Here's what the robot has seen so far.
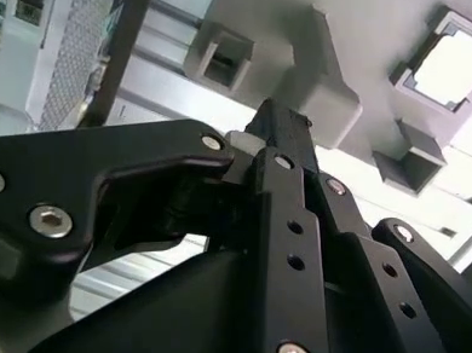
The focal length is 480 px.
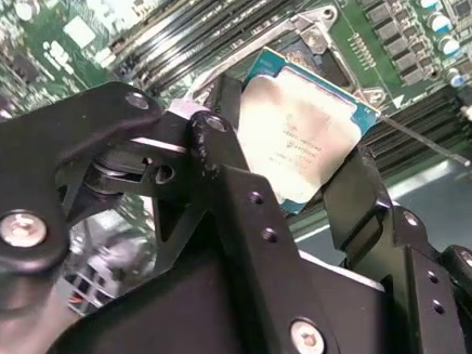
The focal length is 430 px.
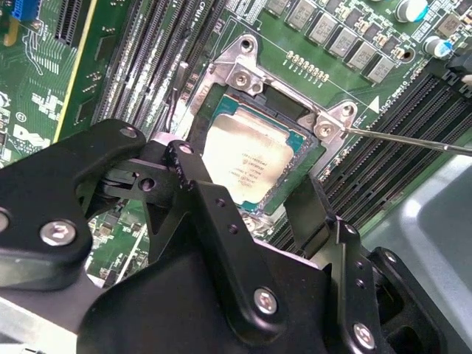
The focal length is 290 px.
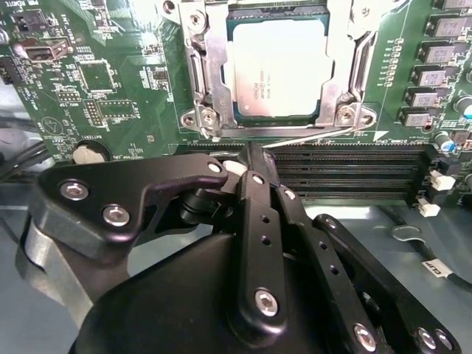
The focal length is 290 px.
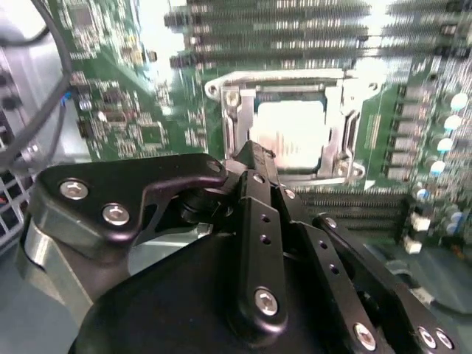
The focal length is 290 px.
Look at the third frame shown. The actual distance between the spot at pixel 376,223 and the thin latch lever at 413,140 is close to 79 millimetres.
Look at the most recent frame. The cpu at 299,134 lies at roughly 182 millimetres from the camera.
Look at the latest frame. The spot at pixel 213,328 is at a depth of 60 millimetres.
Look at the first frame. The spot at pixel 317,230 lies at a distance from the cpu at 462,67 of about 289 millimetres.
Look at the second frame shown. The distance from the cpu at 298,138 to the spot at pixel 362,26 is 110 millimetres.
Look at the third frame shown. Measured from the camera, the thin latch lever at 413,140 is 111 millimetres away.
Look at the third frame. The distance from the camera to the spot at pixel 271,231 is 182 millimetres.
